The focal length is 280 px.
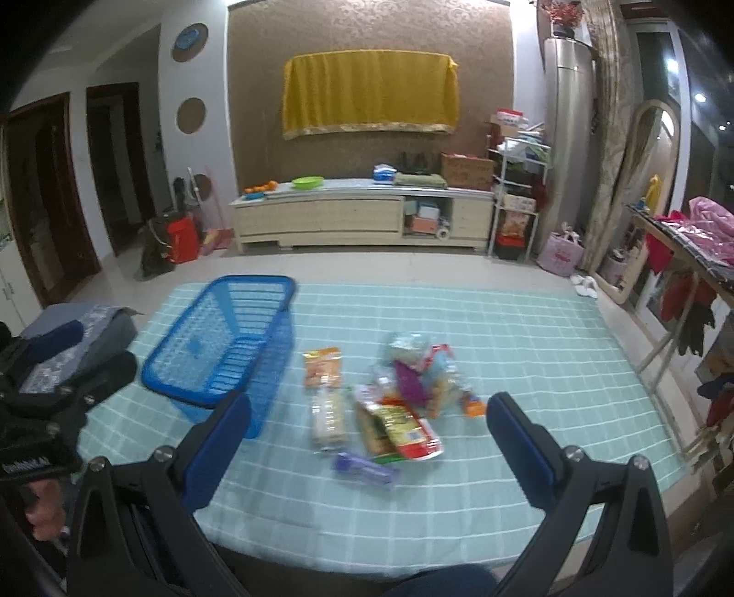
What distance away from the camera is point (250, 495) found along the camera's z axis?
11.13 inches

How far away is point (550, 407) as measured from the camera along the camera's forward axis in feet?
1.241

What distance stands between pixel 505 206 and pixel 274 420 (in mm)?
1741

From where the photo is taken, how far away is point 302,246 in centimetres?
186.9

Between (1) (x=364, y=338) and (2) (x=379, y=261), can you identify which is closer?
(1) (x=364, y=338)

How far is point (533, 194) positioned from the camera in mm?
1465

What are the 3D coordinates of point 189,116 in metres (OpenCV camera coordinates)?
(-1.405, -1.534, 1.447)

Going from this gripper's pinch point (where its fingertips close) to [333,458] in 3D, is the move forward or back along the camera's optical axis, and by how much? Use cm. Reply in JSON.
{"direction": "forward", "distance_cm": 20.8}

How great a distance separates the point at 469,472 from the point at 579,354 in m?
0.369

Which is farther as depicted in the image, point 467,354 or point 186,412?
point 467,354

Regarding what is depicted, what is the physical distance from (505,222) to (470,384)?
5.085 ft

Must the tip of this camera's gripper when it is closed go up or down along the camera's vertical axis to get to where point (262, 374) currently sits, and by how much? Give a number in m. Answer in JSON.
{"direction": "down", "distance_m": 0.045}

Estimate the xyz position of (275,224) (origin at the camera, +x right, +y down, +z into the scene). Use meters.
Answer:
(-0.616, -0.579, 1.710)

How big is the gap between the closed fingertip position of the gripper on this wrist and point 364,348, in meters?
0.373

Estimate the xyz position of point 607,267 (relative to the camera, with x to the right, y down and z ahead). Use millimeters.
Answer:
(1851, -357, 1574)

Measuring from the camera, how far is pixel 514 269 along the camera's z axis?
1.639m

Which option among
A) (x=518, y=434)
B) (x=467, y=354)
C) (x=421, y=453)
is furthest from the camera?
(x=467, y=354)

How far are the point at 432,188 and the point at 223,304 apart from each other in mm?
1483

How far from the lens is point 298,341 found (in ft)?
1.694

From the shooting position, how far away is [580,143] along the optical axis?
3.865 feet

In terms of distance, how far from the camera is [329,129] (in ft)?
5.139

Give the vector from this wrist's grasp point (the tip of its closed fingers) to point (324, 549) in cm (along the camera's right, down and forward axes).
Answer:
(-5.2, 23.6, 10.5)

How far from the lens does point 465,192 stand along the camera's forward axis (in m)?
1.569

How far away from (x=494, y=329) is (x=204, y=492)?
56.4 cm

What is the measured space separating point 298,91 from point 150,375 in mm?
1911

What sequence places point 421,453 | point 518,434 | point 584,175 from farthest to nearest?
point 584,175 → point 421,453 → point 518,434

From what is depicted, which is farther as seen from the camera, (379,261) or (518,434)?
(379,261)
